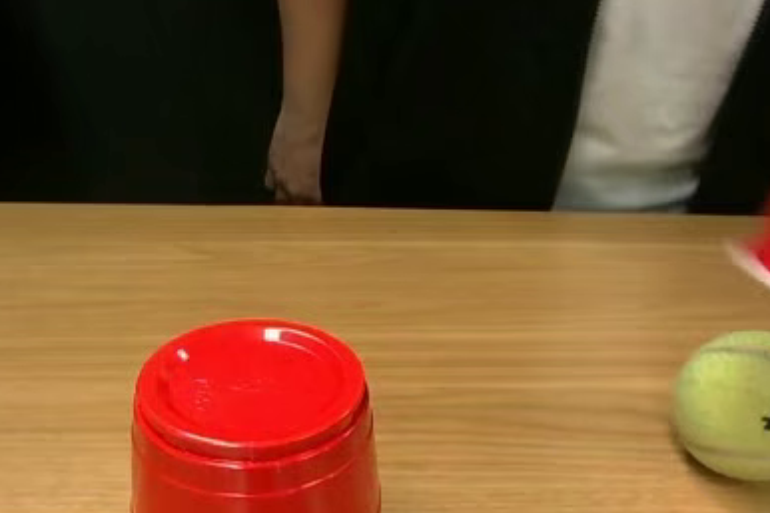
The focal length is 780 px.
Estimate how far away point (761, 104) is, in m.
0.601
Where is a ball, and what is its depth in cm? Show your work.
Position in the image: (759, 400)
Edges: (758, 332), (758, 480)
Apparent size = 480 - 332 = 148 px
Physical size ≈ 6.3 cm
Distance = focal length × physical size / apparent size = 780 × 6.3 / 148 = 33.2 cm
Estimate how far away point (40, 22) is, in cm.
59.5
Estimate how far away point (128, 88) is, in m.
0.617
